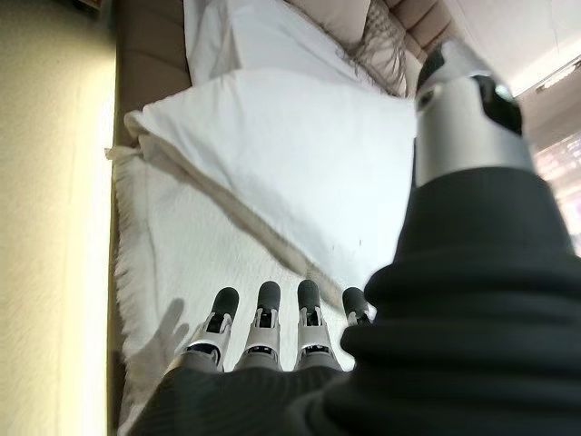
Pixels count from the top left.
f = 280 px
lens-to-pixel <319, 125> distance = 43.7 cm.
further back: pixel <96, 109> or pixel <313, 213> = Pixel <96, 109>.
viewer distance to the white fringed cover at pixel <182, 263> = 35.0 cm.
3D distance between the white fringed cover at pixel <182, 263> and pixel <76, 27> = 85.7 cm.
front-most of pixel <76, 27>, pixel <231, 160> = Pixel <231, 160>.
pixel <64, 84> camera range = 67.8 cm.
